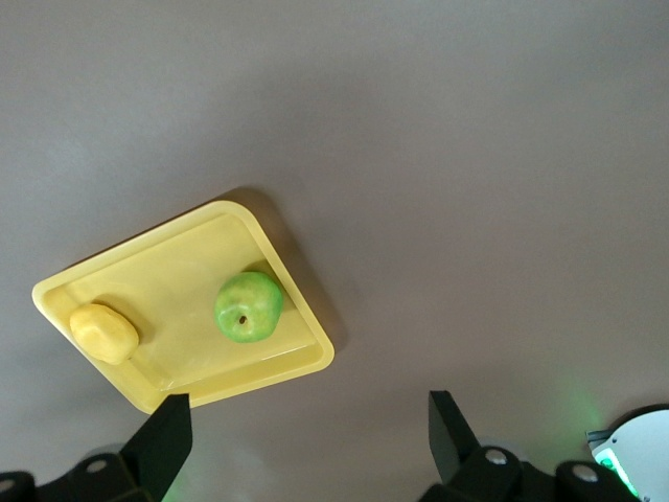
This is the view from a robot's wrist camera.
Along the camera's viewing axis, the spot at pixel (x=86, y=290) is 20.9 in out.
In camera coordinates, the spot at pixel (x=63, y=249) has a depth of 20.0 in.
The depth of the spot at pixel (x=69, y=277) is 19.4 in.
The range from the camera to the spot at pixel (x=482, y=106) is 15.5 in.
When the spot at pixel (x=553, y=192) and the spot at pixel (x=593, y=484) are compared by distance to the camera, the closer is the spot at pixel (x=593, y=484).
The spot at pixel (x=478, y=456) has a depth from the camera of 4.2 in.
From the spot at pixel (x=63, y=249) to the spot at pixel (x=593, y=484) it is 23.0 in.
